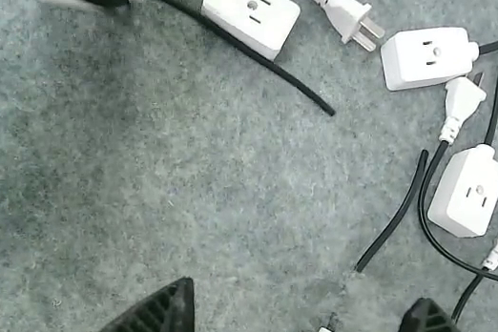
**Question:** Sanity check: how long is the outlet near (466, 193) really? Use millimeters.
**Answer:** Approximately 58 mm

